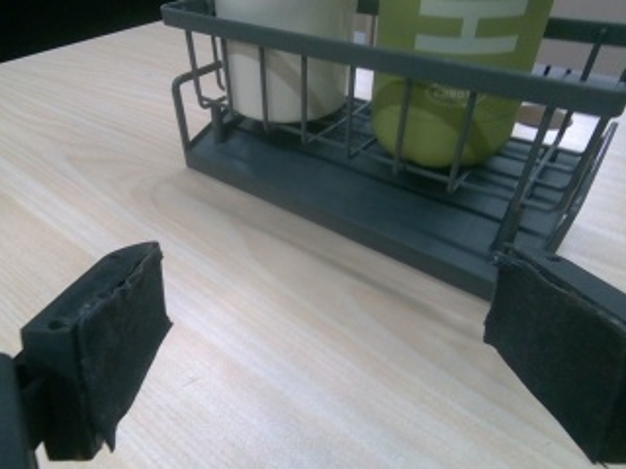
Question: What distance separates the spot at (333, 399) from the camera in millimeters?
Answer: 166

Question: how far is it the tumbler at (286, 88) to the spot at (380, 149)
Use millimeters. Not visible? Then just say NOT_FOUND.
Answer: 65

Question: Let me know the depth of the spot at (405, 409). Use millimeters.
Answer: 164

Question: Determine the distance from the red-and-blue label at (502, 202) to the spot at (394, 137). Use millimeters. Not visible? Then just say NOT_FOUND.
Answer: NOT_FOUND

